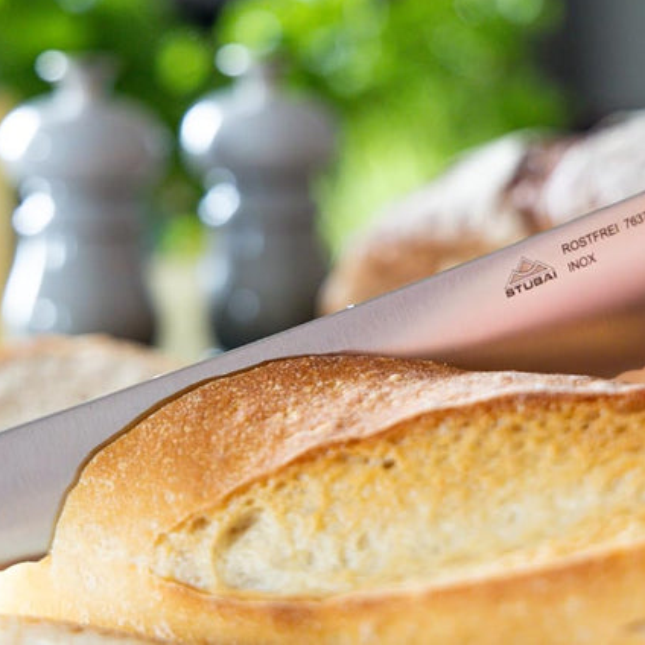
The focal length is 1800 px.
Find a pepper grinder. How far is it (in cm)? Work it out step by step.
Pixel: (81, 209)
Endpoints: (78, 330), (81, 63)
Size in the image = √((81 - 78)² + (330 - 63)²) = 267 px
Actual size ≈ 9.6 cm
Distance from the camera = focal length · actual size / size in the image = 1800 · 9.6 / 267 = 64.7 cm
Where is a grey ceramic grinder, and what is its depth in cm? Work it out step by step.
Pixel: (257, 204)
Endpoints: (254, 67), (260, 335)
Size in the image = √((260 - 254)² + (335 - 67)²) = 268 px
Actual size ≈ 10.1 cm
Distance from the camera = focal length · actual size / size in the image = 1800 · 10.1 / 268 = 67.8 cm
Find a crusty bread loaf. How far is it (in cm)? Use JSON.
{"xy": [384, 508], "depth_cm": 41.6}
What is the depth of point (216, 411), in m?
0.429
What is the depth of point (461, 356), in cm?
44.2
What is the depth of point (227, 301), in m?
0.678
